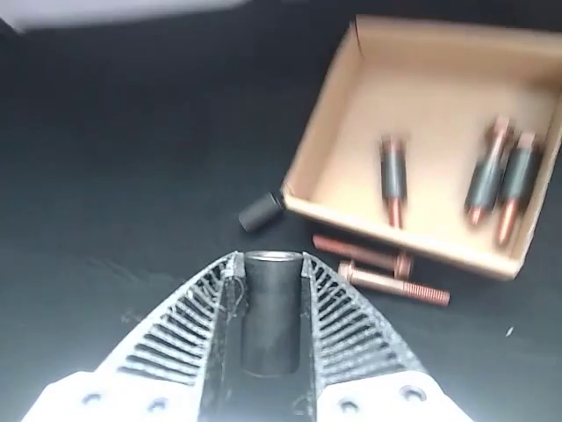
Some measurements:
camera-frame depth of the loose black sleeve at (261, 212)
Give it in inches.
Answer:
Roughly 13.0 inches.
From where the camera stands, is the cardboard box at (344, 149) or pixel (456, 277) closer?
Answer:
Pixel (456, 277).
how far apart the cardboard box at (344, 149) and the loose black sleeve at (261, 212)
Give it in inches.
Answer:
Roughly 3.3 inches.
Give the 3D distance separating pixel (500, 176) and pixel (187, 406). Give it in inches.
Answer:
Roughly 10.3 inches.
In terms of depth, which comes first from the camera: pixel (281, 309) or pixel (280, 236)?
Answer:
Pixel (281, 309).
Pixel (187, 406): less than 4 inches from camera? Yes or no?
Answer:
Yes.
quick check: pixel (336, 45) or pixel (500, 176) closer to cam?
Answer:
Pixel (500, 176).
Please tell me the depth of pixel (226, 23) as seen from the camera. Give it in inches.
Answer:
Roughly 15.6 inches.
